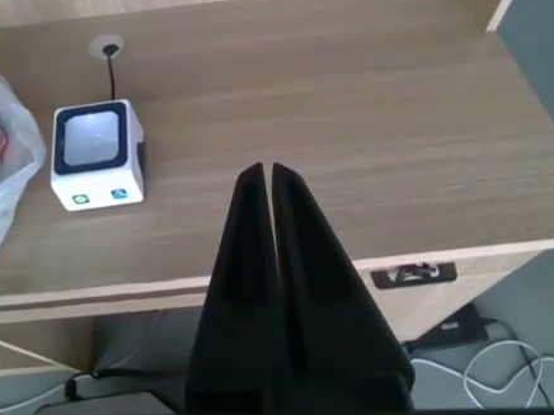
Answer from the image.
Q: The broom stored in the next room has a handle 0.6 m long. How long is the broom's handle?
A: The broom's handle is 0.6 m long.
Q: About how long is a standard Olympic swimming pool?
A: A standard Olympic swimming pool is 50 metres long.
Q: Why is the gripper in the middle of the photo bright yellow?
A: The gripper is black, not bright yellow.
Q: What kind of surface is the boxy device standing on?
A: A wood-grain counter or desk
Q: From the camera, how far is the scanner at column 94, row 154? Answer in cm.
A: roughly 44.8 centimeters
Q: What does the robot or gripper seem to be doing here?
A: Hovering near a counter, holding nothing; the task is unclear
